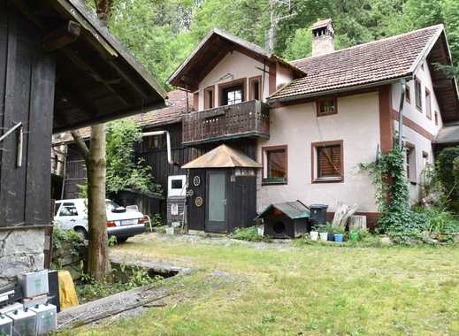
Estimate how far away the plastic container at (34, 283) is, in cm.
398.8
